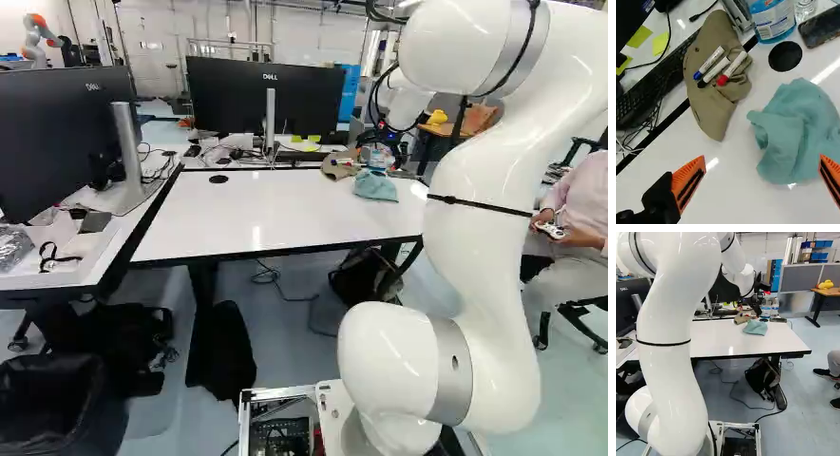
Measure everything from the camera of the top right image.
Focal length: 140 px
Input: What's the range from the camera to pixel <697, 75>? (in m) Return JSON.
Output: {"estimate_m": 0.453}
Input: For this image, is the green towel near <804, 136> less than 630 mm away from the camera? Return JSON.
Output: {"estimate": true}
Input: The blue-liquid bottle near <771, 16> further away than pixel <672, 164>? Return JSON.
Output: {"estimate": false}
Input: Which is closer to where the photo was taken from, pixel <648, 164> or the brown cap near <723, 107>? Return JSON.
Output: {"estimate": "brown cap near <723, 107>"}
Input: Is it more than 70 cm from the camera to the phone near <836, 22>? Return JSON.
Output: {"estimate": false}
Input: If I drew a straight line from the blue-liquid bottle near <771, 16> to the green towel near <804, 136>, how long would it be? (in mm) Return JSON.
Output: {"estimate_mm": 280}
